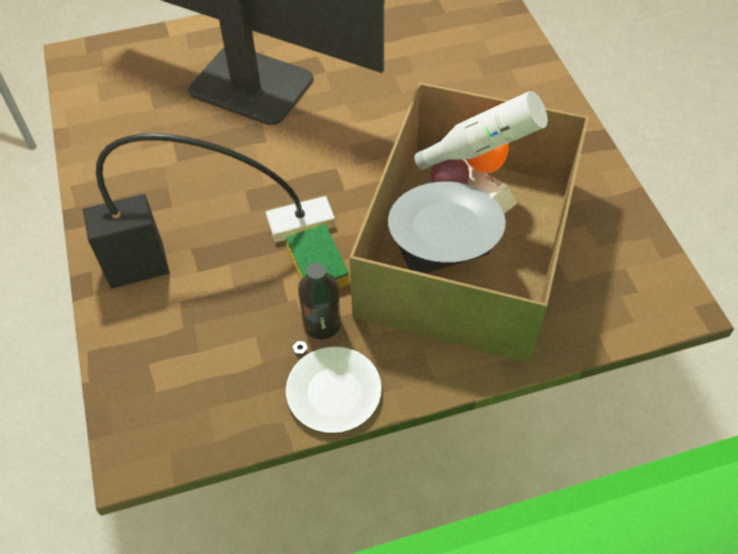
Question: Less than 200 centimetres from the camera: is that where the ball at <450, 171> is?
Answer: Yes

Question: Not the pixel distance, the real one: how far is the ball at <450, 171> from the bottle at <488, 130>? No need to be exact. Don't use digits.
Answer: Twelve centimetres

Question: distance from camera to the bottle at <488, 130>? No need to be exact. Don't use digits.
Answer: One hundred thirty centimetres

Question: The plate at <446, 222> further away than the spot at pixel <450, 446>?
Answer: No

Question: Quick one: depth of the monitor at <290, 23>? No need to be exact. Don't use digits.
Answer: One hundred fifty-one centimetres

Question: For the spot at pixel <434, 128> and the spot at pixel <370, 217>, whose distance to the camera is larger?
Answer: The spot at pixel <434, 128>

